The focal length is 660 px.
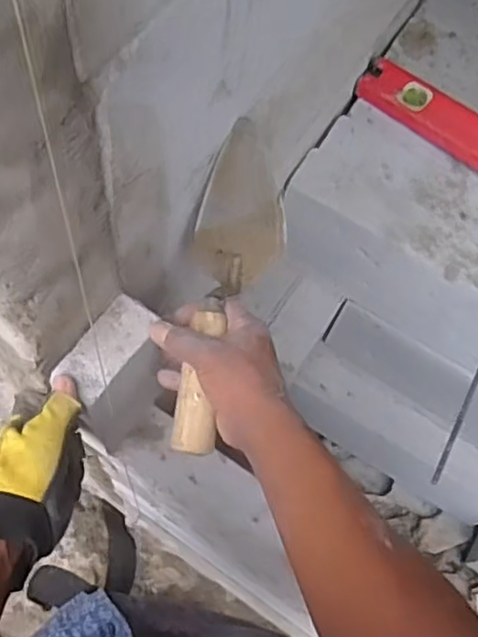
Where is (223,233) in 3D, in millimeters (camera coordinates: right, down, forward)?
(-13, -74, 581)

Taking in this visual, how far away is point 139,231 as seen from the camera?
52.8cm

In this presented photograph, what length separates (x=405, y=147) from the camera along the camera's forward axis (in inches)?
37.48

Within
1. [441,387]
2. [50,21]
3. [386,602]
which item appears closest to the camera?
[50,21]

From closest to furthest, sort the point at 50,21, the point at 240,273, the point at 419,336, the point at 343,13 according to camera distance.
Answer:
the point at 50,21
the point at 240,273
the point at 343,13
the point at 419,336

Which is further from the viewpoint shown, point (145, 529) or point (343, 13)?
point (145, 529)

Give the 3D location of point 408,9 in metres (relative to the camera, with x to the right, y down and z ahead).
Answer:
(0.252, -0.460, 1.007)

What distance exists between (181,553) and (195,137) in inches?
36.03

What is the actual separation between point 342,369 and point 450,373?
0.199 m

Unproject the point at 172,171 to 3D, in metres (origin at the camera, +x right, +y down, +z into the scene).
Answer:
(-0.052, -0.116, 0.521)

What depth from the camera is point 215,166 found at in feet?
1.941

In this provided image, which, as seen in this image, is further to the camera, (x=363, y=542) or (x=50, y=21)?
(x=363, y=542)

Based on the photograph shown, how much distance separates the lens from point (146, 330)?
0.549 m

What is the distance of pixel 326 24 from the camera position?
0.693 m

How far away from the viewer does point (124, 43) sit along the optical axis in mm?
352

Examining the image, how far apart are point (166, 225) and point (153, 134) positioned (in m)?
0.137

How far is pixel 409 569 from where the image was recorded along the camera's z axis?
387 millimetres

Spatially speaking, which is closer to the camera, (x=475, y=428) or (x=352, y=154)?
(x=352, y=154)

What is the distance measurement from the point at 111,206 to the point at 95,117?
0.091 metres

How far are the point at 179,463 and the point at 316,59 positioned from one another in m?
0.464

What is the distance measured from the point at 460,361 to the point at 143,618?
0.801 m

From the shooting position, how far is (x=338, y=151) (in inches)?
37.19

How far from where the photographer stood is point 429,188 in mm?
927
